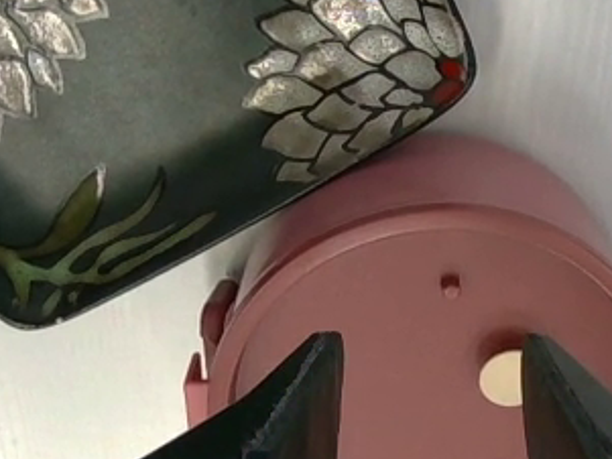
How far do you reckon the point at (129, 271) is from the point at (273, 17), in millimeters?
100 mm or so.
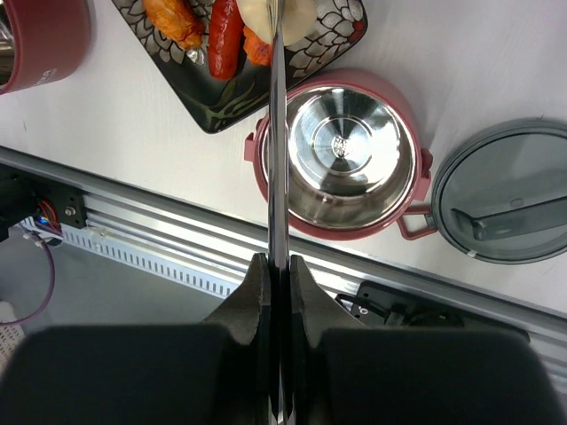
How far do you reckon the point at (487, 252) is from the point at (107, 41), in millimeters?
452 mm or so.
